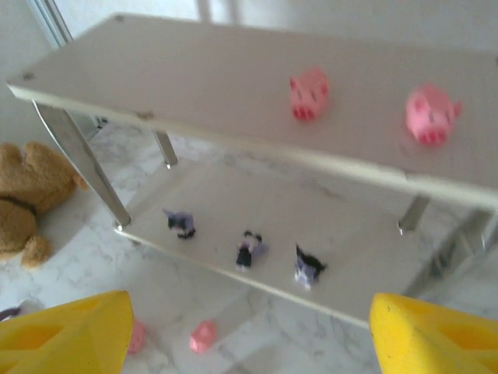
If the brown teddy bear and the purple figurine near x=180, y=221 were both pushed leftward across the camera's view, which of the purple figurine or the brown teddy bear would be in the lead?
the brown teddy bear
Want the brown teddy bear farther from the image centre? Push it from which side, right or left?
right
